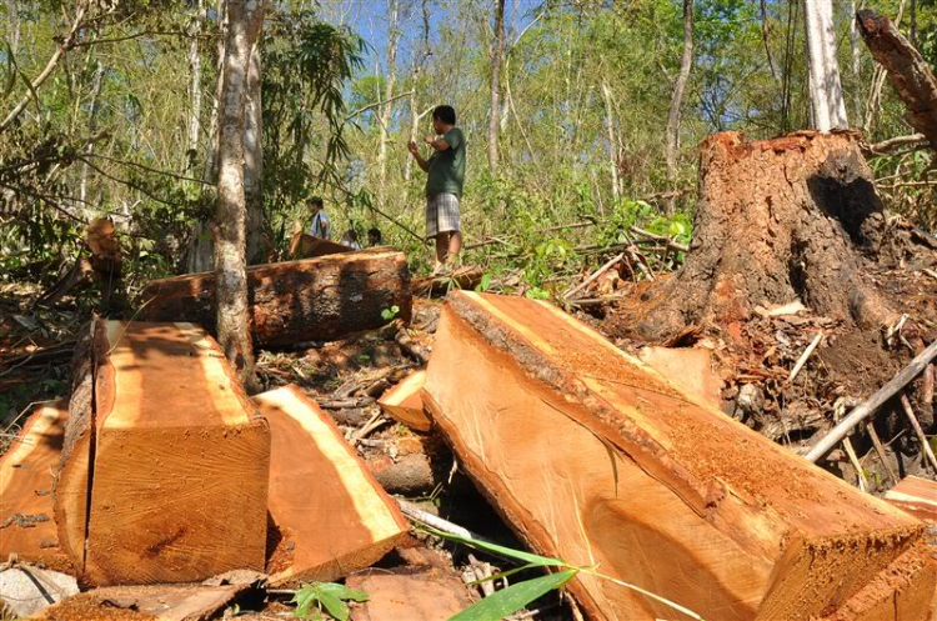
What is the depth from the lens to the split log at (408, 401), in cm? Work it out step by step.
Edge pixels: (420, 369), (420, 432)
Physical size across the line of sight ≈ 26.1 cm
Size in the image = 432 − 369 = 63 px
Focal length ≈ 860 px
Depth = focal length × physical size ÷ size in the image = 860 × 26.1 ÷ 63 = 356.3 cm
